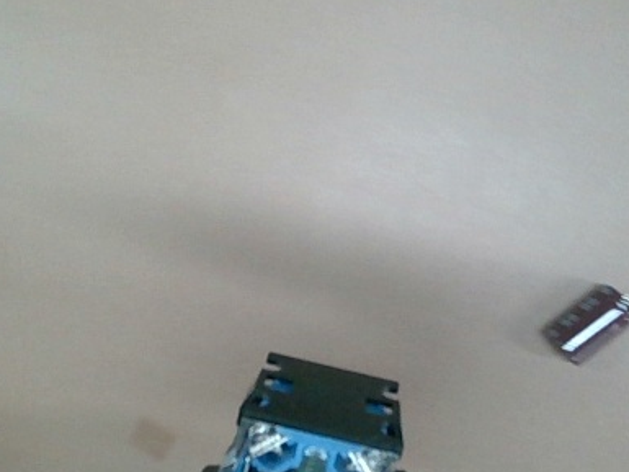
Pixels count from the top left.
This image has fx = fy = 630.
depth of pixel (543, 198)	415 mm
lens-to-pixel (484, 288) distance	423 mm
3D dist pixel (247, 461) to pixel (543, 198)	338 mm
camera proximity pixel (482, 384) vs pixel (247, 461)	pixel (247, 461)
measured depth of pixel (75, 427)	468 mm
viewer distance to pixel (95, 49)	451 mm
